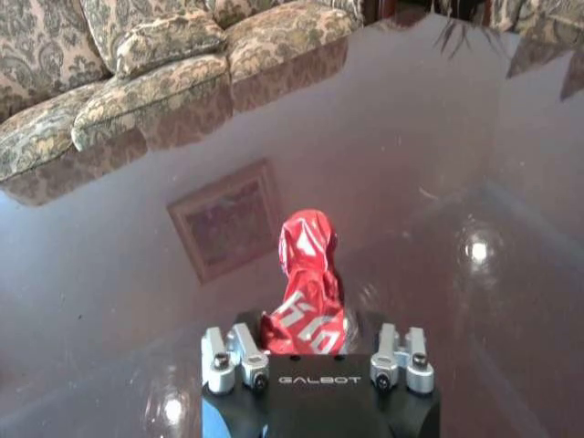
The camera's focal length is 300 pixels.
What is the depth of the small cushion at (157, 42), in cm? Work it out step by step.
True size ≈ 38.8 cm
Edge pixels: (117, 55), (216, 25)
Size in pixels = √((216 - 117)² + (55 - 25)²) = 103 px
Distance = focal length × true size / size in pixels = 300 × 38.8 / 103 = 113.0 cm
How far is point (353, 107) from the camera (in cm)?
54.0
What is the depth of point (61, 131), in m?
1.05
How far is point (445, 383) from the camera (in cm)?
22.2
